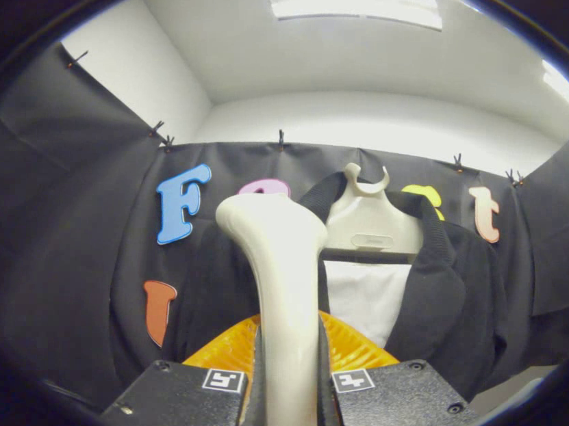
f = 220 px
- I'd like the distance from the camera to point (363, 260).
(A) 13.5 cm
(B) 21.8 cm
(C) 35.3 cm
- (B)
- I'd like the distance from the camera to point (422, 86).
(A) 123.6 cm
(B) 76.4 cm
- (A)
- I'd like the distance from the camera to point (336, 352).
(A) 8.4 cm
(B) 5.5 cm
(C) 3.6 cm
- (A)
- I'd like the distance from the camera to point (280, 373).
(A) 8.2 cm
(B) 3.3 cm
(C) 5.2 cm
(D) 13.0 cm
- (A)
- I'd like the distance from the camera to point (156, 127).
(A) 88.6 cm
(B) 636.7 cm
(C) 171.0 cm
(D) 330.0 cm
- (A)
